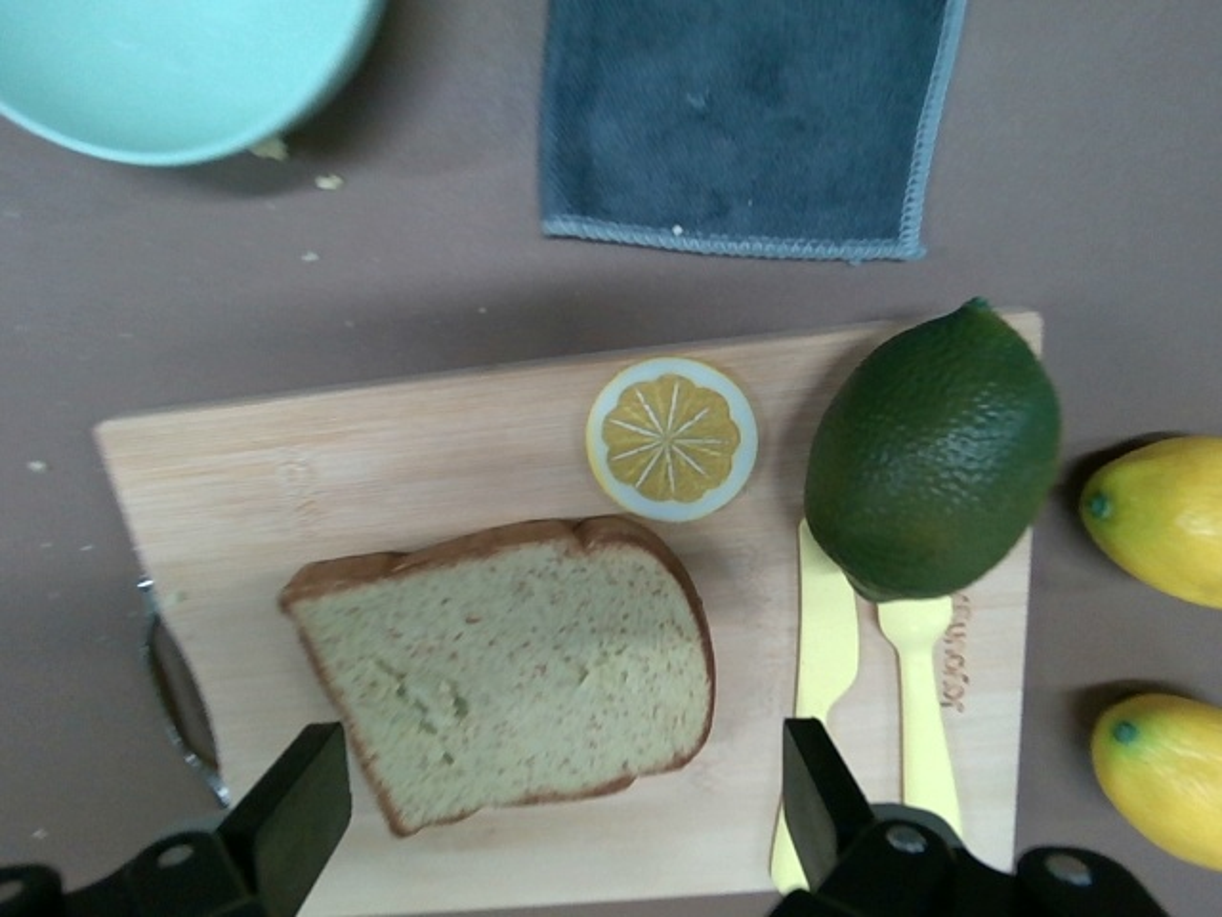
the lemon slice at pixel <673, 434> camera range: 25.4 cm.
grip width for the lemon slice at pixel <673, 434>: 5.8 cm.
